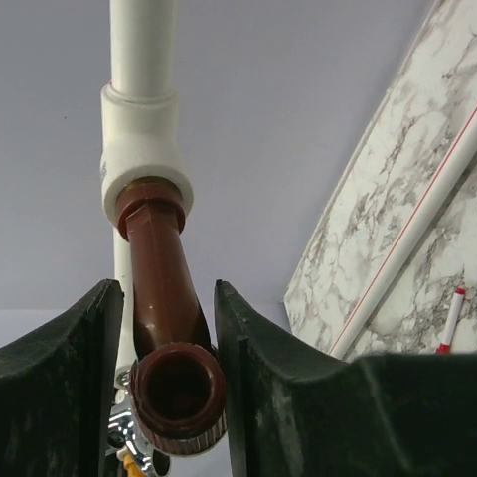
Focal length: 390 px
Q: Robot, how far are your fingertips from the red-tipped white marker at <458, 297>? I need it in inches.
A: 17.5in
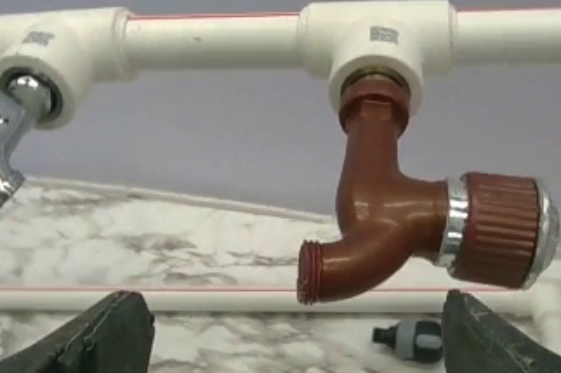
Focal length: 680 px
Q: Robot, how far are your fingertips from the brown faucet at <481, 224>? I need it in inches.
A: 3.4in
